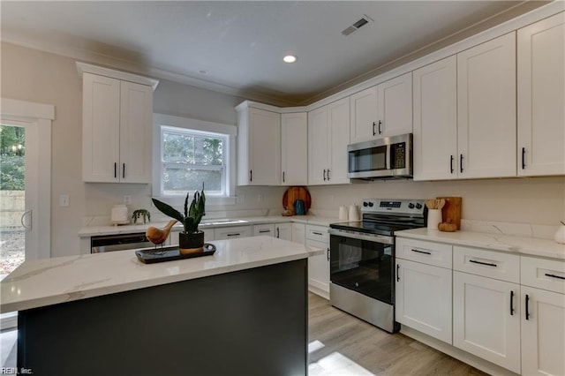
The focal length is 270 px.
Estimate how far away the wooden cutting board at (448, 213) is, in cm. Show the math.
Edge pixels: (449, 196), (449, 231)
Real size ~ 33.3 cm
Size in pixels = 231 - 196 = 35 px
Depth = focal length * real size / size in pixels = 270 * 33.3 / 35 = 256.9 cm
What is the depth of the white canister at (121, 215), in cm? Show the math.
Edge pixels: (120, 204), (120, 224)
Real size ~ 21.4 cm
Size in pixels = 224 - 204 = 20 px
Depth = focal length * real size / size in pixels = 270 * 21.4 / 20 = 288.9 cm
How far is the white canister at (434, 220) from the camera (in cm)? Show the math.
Edge pixels: (434, 209), (434, 230)
Real size ~ 20.0 cm
Size in pixels = 230 - 209 = 21 px
Depth = focal length * real size / size in pixels = 270 * 20.0 / 21 = 257.1 cm
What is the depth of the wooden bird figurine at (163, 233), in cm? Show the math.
Edge pixels: (145, 232), (177, 222)
Real size ~ 17.4 cm
Size in pixels = sqrt((177 - 145)**2 + (232 - 222)**2) = 34 px
Depth = focal length * real size / size in pixels = 270 * 17.4 / 34 = 138.2 cm
